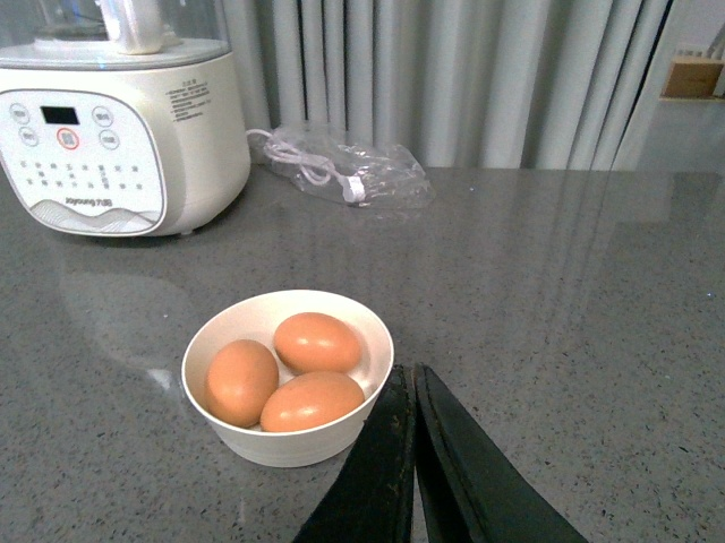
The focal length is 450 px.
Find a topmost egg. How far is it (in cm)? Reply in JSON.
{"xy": [313, 342], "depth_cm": 27.8}
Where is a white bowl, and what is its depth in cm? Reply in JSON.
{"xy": [255, 317], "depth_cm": 29.8}
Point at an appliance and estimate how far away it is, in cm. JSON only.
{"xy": [125, 138], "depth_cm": 37.8}
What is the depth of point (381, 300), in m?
0.383
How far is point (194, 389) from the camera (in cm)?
24.2
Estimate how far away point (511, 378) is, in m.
0.306
